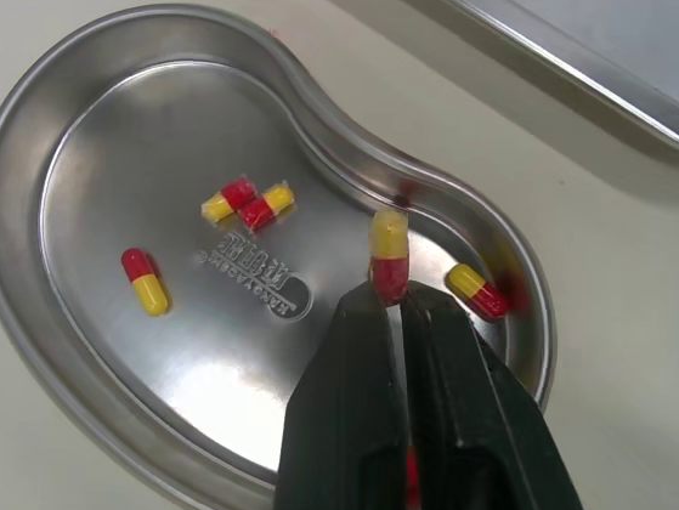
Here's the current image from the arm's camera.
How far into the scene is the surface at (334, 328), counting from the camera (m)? 0.08 meters.
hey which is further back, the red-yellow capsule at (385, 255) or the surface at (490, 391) The red-yellow capsule at (385, 255).
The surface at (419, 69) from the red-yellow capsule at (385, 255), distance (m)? 0.10 meters.
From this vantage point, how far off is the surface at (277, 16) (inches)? 7 inches.
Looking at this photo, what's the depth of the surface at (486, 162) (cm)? 16 centimeters.
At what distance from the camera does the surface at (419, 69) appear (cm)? 17 centimeters.
